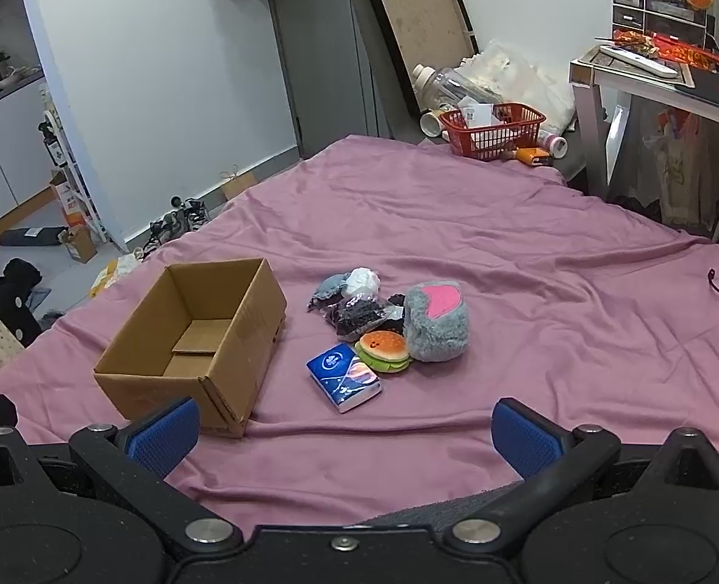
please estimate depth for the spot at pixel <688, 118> 72.2 centimetres.
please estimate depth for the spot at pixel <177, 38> 135.9 centimetres.
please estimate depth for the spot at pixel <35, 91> 184.8 centimetres.
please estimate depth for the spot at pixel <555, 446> 9.1 centimetres.
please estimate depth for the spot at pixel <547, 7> 92.5 centimetres.
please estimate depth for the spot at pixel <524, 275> 53.2 centimetres.
